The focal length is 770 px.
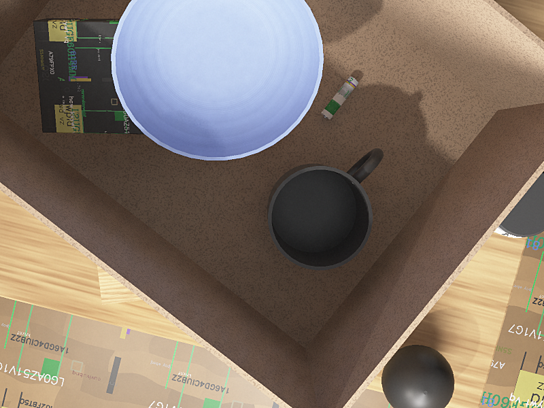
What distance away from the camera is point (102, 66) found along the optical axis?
61.8cm

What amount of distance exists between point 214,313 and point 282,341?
11.3cm

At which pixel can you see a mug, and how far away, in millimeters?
[322, 213], 727 millimeters

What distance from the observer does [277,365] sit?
0.601 metres

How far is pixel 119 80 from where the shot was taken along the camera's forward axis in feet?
1.846

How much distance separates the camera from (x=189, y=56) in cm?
59.2

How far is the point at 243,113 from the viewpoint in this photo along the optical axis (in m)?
0.615

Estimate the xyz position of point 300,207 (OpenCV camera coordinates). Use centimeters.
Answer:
(2.7, 0.3, 72.6)

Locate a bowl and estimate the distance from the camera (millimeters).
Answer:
(217, 72), 602 millimeters

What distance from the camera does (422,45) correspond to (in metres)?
0.712

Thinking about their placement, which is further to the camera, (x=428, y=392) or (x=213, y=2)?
(x=428, y=392)

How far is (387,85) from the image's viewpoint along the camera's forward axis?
2.371ft

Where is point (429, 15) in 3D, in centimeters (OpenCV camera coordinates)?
(12.6, -15.1, 61.5)

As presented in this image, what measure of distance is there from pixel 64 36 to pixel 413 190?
0.344 metres

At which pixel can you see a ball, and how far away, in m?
(417,379), 0.682 m

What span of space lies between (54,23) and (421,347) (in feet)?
1.399

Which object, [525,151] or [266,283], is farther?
[266,283]

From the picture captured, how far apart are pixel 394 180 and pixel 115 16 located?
0.993 feet

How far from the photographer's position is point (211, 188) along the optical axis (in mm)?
728

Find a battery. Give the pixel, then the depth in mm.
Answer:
(339, 98), 713 mm

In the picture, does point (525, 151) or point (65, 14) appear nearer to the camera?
point (525, 151)
